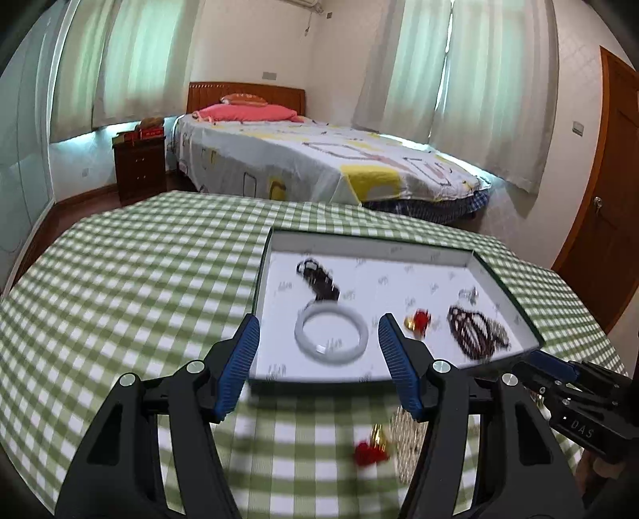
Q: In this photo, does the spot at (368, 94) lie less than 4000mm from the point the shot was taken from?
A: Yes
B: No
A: A
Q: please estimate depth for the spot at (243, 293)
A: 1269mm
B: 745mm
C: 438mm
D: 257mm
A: D
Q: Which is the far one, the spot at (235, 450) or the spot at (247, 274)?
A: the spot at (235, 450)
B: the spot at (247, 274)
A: B
